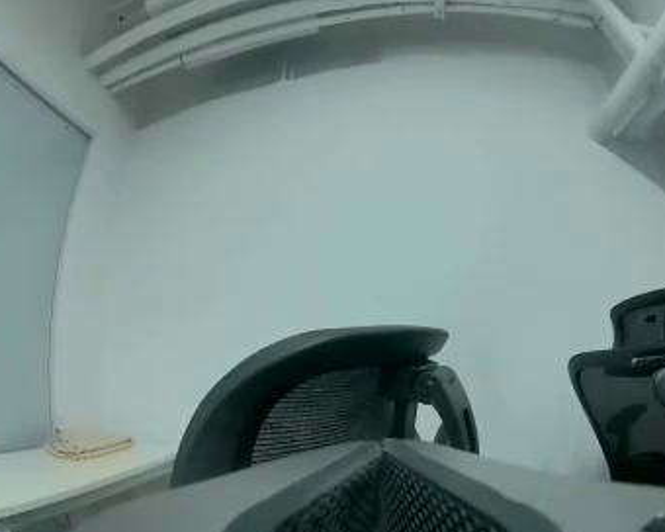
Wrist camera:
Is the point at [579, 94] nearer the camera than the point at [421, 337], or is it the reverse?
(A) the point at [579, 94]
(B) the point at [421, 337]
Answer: (B)
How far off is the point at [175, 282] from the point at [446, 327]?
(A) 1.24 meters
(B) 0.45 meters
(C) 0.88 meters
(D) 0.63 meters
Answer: (A)
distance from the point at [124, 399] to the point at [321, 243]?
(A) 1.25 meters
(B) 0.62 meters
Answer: (A)
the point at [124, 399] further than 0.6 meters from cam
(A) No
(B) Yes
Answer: (B)
